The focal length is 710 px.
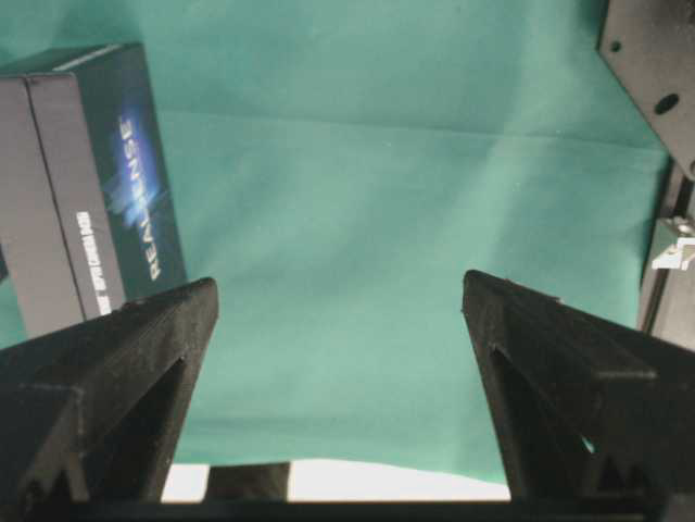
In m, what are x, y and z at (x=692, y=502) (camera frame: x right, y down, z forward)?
(0.038, 0.025, 0.077)

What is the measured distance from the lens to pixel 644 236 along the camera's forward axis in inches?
15.31

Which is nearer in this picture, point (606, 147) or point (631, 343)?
point (631, 343)

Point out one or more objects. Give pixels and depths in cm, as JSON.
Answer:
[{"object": "box", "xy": [87, 175], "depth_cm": 30.0}]

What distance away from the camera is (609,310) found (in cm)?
40.8

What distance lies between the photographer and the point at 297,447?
46.0 cm

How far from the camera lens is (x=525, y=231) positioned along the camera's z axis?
39.3cm

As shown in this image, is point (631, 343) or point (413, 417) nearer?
point (631, 343)

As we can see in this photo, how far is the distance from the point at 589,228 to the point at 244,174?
0.631ft

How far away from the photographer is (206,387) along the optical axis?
1.460 feet

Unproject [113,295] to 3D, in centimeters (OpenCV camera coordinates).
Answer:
(-10.5, 1.1, 32.3)

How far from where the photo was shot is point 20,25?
0.362 metres

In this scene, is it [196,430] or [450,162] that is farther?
[196,430]

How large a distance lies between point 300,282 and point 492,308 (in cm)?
27.7

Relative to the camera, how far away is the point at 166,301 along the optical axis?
13.5 centimetres

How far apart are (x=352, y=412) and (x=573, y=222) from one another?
17.8 centimetres

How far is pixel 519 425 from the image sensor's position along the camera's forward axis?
12.9cm

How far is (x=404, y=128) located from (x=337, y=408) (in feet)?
0.595
